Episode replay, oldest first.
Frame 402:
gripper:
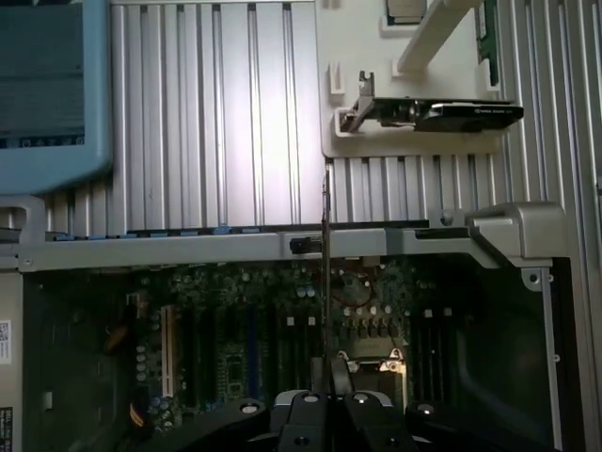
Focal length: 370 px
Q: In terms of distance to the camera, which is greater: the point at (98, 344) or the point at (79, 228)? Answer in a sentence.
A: The point at (79, 228) is further.
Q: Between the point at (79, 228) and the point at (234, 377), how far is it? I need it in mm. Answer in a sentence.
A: That's roughly 225 millimeters.
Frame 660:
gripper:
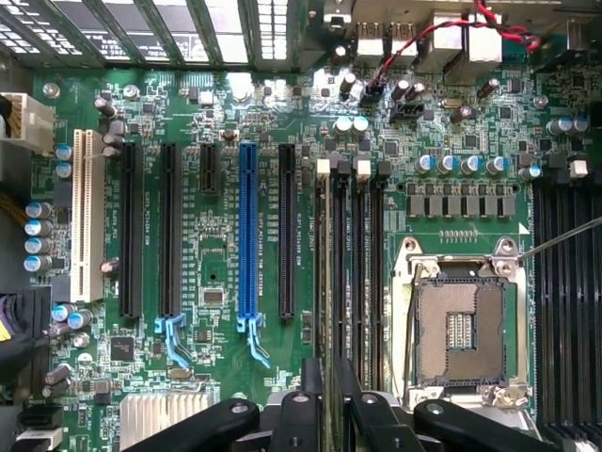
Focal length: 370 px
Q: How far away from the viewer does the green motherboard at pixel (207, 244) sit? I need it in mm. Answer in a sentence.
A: It's about 200 millimeters away.
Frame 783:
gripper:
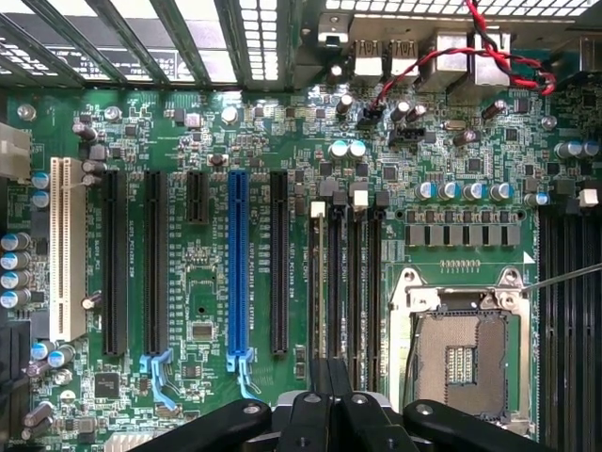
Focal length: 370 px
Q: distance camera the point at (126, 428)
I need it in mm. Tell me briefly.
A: Depth: 186 millimeters.
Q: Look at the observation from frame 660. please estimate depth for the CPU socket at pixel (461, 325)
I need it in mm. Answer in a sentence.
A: The camera is 204 millimeters from the CPU socket at pixel (461, 325).
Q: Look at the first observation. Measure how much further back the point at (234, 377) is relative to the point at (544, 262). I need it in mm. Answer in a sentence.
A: I'd say 134 millimeters.
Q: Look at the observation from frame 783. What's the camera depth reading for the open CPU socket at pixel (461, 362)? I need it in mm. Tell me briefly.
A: Depth: 196 millimeters.
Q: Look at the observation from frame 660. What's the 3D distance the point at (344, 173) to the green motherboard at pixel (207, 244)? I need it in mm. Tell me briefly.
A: 82 millimeters
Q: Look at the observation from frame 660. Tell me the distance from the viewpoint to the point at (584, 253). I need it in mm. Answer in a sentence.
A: The camera is 208 millimeters from the point at (584, 253).
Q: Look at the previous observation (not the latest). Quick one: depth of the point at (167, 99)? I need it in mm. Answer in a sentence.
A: The camera is 201 millimeters from the point at (167, 99).
